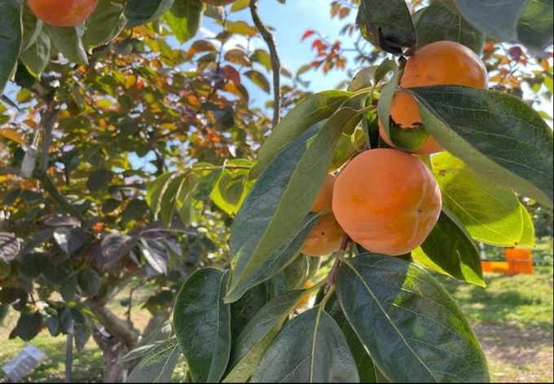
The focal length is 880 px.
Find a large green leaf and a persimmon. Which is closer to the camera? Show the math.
Large green leaf: at (281, 204), depth ≈ 53.7 cm
Persimmon: at (433, 74), depth ≈ 65.9 cm
Depths: 53.7 < 65.9
Answer: large green leaf
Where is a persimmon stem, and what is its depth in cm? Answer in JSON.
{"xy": [336, 263], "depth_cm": 66.8}
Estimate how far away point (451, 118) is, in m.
0.593
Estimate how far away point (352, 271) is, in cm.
63.8
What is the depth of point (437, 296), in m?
0.607
